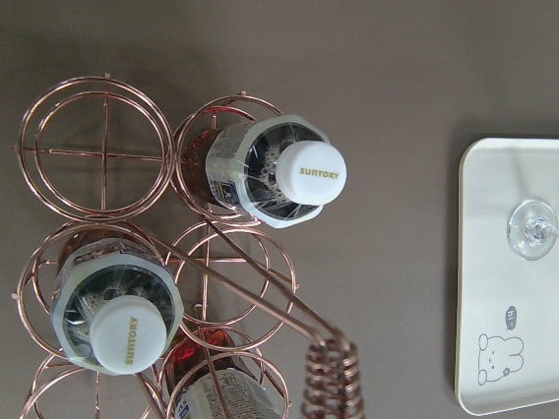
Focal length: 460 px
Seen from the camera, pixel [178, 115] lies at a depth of 412 millimetres.
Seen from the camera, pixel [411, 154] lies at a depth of 475 millimetres.
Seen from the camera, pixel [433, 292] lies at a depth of 492 millimetres.
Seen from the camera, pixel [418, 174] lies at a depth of 479 millimetres.
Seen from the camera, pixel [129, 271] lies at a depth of 225 millimetres.
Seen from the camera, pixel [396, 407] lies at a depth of 488 millimetres.
